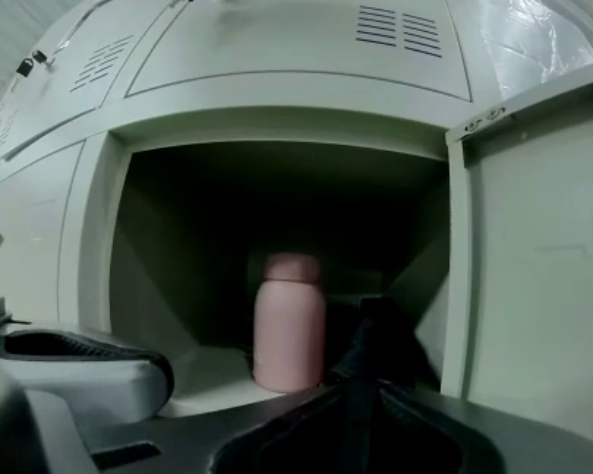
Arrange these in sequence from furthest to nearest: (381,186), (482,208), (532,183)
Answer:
(381,186) → (482,208) → (532,183)

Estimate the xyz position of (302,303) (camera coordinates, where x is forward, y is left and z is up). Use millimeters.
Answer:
(201, -4, -61)

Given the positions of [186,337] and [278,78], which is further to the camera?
[186,337]

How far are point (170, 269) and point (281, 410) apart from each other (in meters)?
0.26

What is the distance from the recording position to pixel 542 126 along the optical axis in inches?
2.35

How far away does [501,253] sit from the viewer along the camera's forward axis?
0.08 meters

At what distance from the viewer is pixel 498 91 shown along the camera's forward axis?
0.11m

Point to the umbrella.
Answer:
[377, 340]

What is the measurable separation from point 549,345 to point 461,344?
4.6cm

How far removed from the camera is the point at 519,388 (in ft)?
0.17

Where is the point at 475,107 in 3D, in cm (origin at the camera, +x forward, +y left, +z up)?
(11.1, -11.2, 9.6)

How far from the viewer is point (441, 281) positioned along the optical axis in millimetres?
190

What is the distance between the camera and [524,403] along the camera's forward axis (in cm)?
4.7

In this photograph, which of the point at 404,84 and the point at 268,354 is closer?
the point at 404,84

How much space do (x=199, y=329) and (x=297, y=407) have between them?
0.31 m

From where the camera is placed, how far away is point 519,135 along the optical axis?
7.3cm

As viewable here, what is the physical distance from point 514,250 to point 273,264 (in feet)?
0.64

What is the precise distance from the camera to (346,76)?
0.418 feet
